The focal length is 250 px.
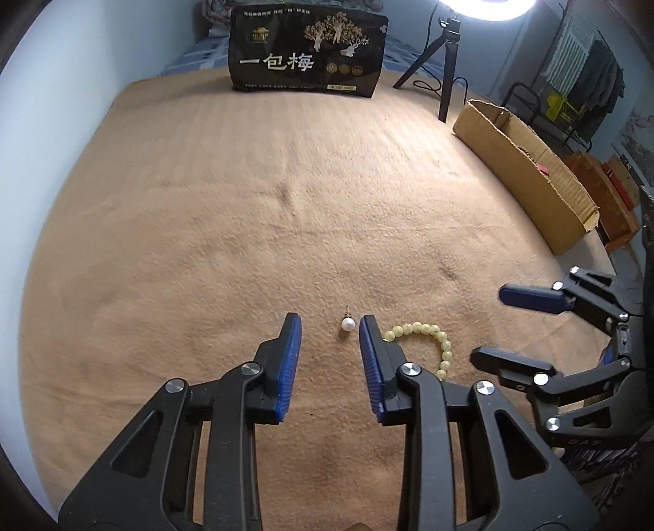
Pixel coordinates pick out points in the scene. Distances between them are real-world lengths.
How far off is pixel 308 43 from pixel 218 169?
0.817 ft

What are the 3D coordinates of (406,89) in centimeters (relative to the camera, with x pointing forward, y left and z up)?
(41.0, -15.8, 34.2)

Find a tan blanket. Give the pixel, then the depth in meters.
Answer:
[245,204], 0.197 meters

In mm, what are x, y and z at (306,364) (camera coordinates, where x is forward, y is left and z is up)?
(145, 13, -65)

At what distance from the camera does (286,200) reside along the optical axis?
205mm

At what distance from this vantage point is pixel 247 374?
0.072 metres

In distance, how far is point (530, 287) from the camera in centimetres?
13.6

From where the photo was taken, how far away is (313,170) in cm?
22.8

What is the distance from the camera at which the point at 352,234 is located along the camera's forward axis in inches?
7.76

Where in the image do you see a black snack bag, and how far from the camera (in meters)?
(309,48), 0.276 meters

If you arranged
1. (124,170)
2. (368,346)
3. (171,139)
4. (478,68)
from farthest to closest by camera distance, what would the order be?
(478,68)
(171,139)
(124,170)
(368,346)

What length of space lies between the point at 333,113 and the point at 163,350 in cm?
32.1

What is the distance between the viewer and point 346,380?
0.143 metres

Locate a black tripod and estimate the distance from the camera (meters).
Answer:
(449, 65), 0.296 meters

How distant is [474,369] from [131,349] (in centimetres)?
24.8

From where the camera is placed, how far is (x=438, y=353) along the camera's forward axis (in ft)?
0.519

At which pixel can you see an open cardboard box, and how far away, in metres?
(527, 171), 0.229 metres

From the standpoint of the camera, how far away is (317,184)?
220 millimetres

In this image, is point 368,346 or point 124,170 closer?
point 368,346

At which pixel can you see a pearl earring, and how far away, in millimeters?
(346, 324), 156 millimeters

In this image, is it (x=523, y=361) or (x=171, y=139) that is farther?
(x=171, y=139)

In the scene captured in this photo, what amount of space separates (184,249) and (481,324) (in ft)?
0.788
